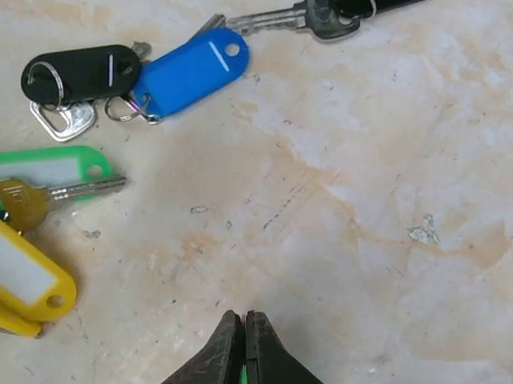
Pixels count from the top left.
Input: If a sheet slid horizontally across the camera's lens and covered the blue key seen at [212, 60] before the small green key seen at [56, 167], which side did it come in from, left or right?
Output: right
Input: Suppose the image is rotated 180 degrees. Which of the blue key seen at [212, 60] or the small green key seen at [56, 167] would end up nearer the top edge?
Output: the small green key
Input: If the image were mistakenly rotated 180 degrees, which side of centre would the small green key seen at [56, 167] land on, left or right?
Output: right
